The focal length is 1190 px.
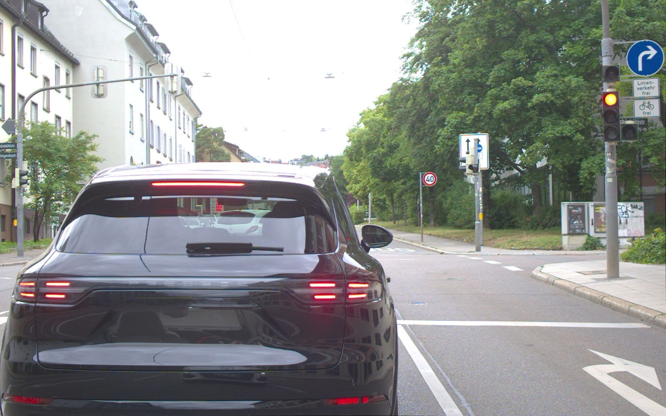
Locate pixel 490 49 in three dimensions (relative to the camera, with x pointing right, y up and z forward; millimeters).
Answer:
(5780, 5568, 43024)

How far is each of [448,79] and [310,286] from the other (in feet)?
138

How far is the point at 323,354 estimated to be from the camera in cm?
526

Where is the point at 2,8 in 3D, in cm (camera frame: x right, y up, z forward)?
(-1411, 836, 5113)

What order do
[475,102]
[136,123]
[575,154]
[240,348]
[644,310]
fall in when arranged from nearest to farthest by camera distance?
[240,348] < [644,310] < [575,154] < [475,102] < [136,123]

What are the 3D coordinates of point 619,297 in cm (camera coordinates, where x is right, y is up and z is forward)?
(403, -131, 1662)

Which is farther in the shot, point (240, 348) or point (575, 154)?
point (575, 154)

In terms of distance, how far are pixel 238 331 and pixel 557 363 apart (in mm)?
6114

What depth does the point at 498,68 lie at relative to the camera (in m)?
43.6

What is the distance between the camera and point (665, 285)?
17.9 meters

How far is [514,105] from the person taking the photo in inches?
1590

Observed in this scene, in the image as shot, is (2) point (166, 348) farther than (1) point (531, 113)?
No

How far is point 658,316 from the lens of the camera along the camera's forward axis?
47.0 feet

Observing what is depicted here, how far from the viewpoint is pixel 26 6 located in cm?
5951

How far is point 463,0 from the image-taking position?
44.8 meters

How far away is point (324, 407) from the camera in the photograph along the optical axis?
5332 millimetres

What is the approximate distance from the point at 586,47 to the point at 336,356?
37708mm

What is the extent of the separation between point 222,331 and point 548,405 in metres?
4.11

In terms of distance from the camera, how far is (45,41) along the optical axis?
59093mm

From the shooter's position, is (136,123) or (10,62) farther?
(136,123)

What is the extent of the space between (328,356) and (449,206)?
7125 cm

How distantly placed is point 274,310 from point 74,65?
62374 millimetres

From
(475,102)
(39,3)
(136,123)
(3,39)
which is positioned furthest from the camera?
(136,123)
